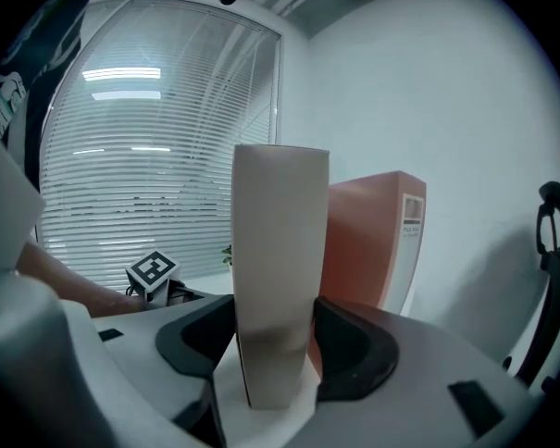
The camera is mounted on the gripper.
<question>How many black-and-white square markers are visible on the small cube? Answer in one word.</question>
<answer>One</answer>
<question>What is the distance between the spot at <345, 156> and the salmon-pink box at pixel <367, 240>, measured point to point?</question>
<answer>It's about 654 mm.</answer>
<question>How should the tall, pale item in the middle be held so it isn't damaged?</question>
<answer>Grip its sides gently without squeezing</answer>
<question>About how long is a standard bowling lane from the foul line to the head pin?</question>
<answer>About 60 feet</answer>
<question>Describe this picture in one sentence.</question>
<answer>A gripper with dark fingertips holds a tall white box in front of a reddish box, with window blinds and a plain wall behind.</answer>
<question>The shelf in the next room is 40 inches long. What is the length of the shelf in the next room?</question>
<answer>The shelf is 40 inches long.</answer>
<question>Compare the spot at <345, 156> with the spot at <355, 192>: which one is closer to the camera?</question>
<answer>Pretty sure it's the spot at <355, 192>.</answer>
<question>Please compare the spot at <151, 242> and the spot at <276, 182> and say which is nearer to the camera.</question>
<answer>The spot at <276, 182> is closer to the camera.</answer>
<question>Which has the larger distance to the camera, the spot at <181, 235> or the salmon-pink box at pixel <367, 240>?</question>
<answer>The spot at <181, 235> is the farther one.</answer>
